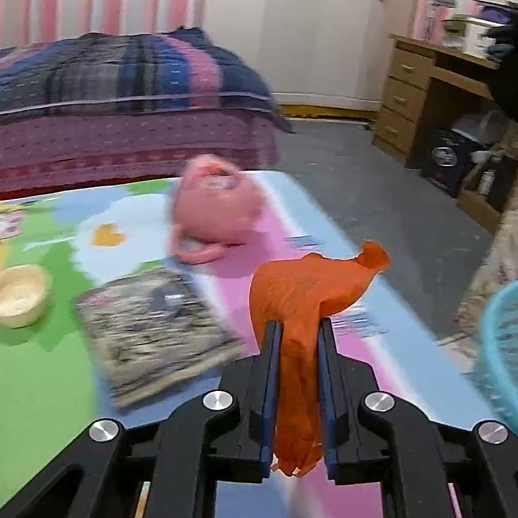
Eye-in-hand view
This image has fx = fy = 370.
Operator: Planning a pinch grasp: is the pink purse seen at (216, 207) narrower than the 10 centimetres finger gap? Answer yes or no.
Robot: Yes
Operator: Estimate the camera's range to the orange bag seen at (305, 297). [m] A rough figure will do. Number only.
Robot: 0.12
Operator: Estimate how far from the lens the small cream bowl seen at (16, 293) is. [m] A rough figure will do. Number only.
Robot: 0.24
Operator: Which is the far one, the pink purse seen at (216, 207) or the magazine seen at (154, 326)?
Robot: pink purse
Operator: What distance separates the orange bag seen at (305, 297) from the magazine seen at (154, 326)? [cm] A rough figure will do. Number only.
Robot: 17
